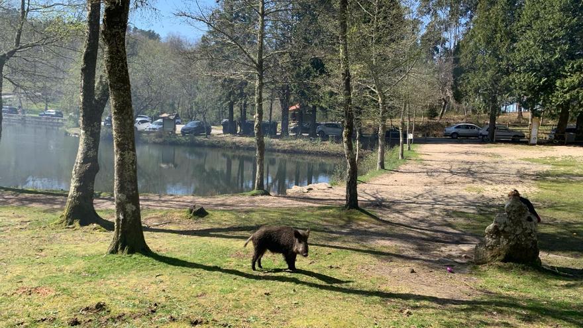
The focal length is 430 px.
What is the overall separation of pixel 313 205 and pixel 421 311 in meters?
9.78

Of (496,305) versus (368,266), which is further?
(368,266)

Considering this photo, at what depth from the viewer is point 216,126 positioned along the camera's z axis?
69.6 metres

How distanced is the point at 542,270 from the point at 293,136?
4386 cm

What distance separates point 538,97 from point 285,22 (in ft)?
88.8

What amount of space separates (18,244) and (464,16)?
66989 millimetres

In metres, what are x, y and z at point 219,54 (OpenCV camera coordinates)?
(-3.03, -4.63, 18.02)

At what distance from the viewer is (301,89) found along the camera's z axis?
3866cm

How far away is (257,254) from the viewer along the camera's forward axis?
7.14 metres

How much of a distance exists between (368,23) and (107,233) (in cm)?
1387

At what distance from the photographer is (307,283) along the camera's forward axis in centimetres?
661

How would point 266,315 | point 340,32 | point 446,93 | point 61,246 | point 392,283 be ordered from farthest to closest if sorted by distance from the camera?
point 446,93
point 340,32
point 61,246
point 392,283
point 266,315

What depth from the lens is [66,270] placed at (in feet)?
22.4

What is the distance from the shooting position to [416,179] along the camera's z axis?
2244 cm

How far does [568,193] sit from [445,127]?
3447cm

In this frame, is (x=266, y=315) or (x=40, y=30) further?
(x=40, y=30)

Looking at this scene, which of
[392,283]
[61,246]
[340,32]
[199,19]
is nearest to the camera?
[392,283]

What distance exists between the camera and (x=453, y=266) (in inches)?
333

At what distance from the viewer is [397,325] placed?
5.18m

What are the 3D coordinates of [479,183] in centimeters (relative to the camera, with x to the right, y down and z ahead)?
(908, 93, 2062)

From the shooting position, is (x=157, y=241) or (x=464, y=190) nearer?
(x=157, y=241)

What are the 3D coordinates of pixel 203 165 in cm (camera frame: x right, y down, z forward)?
(-788, 18, 3844)

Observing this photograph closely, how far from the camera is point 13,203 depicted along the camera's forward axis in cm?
1485
